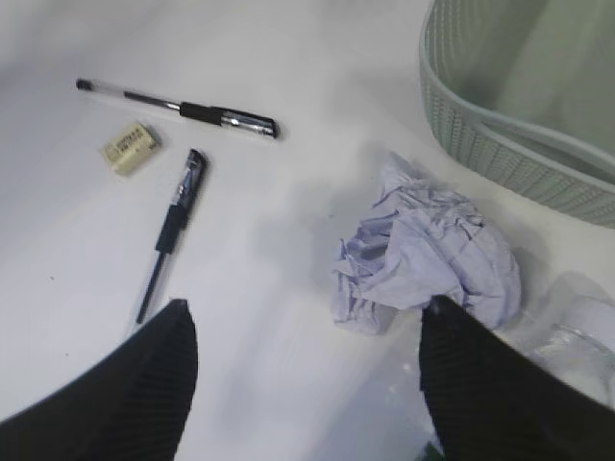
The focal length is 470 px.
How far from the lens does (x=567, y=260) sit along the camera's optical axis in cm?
25.1

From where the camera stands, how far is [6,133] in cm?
33.5

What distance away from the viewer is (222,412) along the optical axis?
0.258 m

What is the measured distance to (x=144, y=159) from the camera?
0.309 meters

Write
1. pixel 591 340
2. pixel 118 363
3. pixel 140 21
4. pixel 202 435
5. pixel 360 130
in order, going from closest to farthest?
pixel 118 363
pixel 591 340
pixel 202 435
pixel 360 130
pixel 140 21

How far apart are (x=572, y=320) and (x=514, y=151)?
8.1 centimetres

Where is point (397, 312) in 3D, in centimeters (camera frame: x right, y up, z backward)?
(4.8, -5.5, -25.8)

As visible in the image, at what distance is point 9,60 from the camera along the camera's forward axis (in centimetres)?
35.4

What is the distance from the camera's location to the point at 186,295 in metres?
0.280

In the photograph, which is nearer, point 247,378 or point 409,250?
point 409,250

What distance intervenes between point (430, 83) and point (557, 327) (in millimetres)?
124

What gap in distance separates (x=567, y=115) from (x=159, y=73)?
0.853ft

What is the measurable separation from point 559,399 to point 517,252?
197mm

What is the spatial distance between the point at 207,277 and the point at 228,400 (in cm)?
7.0

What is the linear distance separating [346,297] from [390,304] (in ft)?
0.091

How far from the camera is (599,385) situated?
0.652ft

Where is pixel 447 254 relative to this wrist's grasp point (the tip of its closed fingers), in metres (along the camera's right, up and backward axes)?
(0.066, 0.006, -0.102)

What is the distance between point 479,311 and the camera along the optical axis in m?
0.222

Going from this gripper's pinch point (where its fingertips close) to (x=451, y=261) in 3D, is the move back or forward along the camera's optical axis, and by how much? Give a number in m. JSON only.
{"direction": "forward", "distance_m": 0.101}

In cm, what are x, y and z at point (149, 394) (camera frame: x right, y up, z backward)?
(-3.0, -3.4, -8.9)

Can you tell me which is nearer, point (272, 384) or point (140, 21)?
point (272, 384)

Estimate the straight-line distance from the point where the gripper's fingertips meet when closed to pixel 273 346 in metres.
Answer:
0.152

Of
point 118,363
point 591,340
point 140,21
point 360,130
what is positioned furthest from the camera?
point 140,21

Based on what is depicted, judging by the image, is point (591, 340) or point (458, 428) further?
point (591, 340)

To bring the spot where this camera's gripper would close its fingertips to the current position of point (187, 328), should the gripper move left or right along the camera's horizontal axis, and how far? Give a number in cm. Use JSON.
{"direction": "left", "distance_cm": 2.7}

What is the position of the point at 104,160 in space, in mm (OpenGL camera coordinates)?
(-136, 34, -315)

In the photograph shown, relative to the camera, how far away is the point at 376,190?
0.914ft
